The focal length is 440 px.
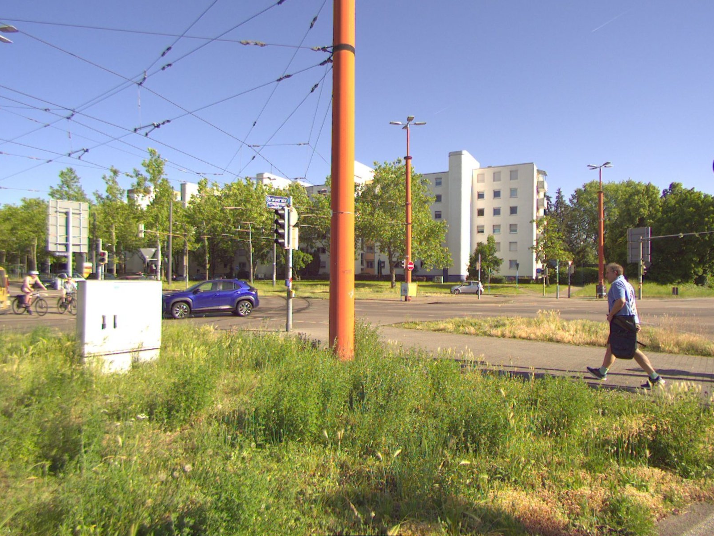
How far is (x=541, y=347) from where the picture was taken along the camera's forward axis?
939cm

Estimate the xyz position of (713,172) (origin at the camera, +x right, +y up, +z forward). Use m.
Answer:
(5.60, 1.43, 6.79)

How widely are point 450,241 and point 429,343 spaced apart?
206 feet

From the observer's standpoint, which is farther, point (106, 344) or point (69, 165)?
point (69, 165)

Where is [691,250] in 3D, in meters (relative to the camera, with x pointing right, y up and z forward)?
(42.32, 2.15, 54.76)

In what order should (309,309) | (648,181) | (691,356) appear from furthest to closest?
(648,181)
(309,309)
(691,356)

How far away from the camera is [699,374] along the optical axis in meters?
6.73

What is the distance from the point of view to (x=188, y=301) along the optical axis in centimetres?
1809

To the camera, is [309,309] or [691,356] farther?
[309,309]

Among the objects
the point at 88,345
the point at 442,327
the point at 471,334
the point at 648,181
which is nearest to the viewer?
the point at 88,345

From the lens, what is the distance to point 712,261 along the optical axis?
6527 cm

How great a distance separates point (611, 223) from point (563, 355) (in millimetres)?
79156

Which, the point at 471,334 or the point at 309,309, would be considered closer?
the point at 471,334

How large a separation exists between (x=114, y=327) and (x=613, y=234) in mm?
84097

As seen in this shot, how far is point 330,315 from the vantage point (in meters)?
7.58

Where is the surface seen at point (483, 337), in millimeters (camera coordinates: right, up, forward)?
(3120, -1653, 10721)

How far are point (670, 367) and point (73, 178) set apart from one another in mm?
65644

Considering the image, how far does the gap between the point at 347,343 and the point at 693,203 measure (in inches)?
2607

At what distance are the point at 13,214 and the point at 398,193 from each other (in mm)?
53453

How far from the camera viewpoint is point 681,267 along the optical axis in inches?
2315

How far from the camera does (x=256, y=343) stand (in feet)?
24.3

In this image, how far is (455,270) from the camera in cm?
7036

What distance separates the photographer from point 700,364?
25.0ft
